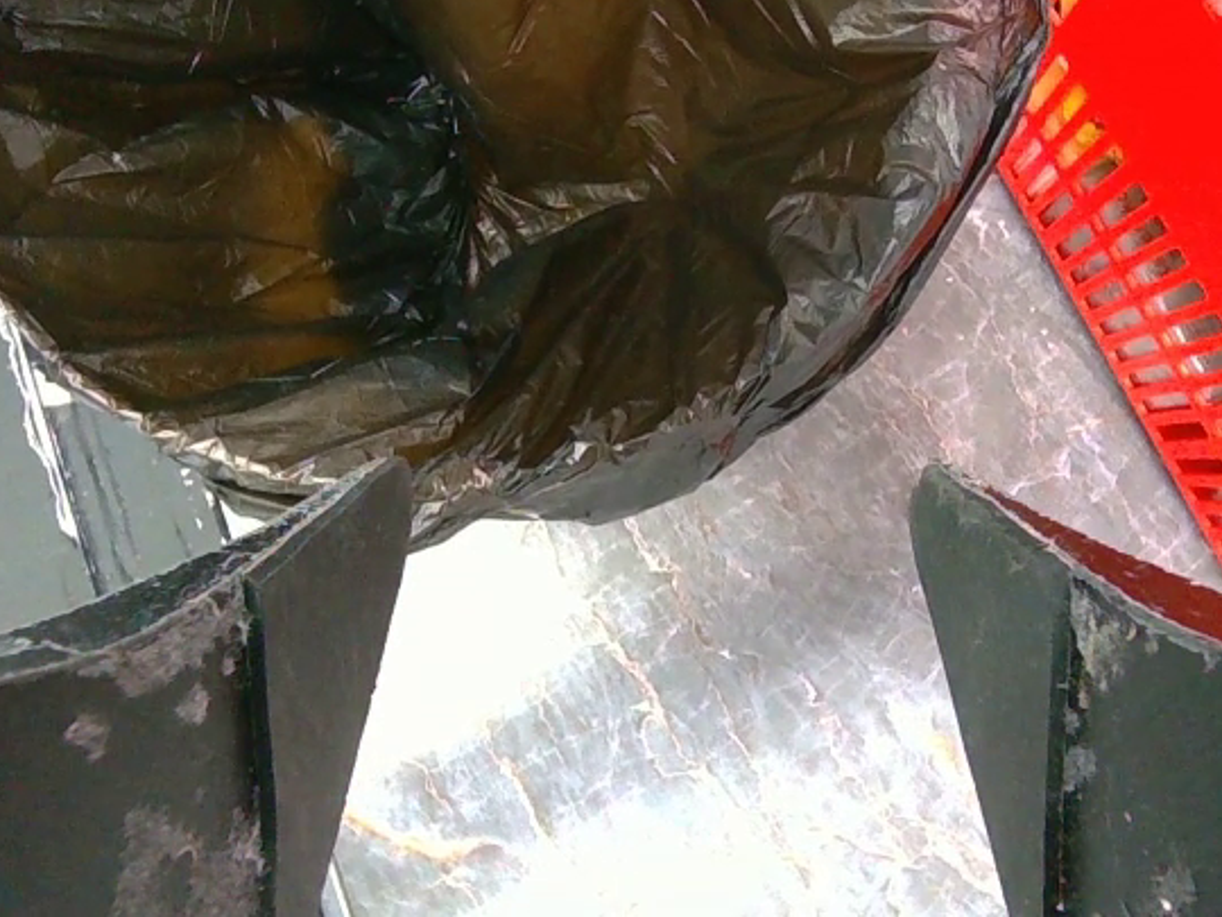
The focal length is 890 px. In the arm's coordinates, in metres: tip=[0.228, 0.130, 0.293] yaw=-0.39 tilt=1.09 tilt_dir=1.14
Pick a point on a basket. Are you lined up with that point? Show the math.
Basket: at (1200, 168)
Where the gripper would land if it went straight down: (644, 503)
Gap right in the picture ≈ 0.203 m
Gap up in the picture ≈ 0.121 m
Picture right, in the arm's axes = (cos(yaw), sin(yaw)) = (cos(-0.39), sin(-0.39)) = (0.925, -0.380)
Picture up, in the arm's axes = (-sin(yaw), cos(yaw)) = (0.380, 0.925)
Move = gap right · picture right + gap up · picture up = 0.203 · (0.925, -0.380) + 0.121 · (0.380, 0.925) = (0.234, 0.035) m
New position = tip + move = (0.228, 0.130) + (0.234, 0.035) = (0.462, 0.165) m
Distance to move = √(0.234² + 0.035²) = 0.237 m
Lined up (within 0.02 m)? 0.237 ≥ 0.02, so no
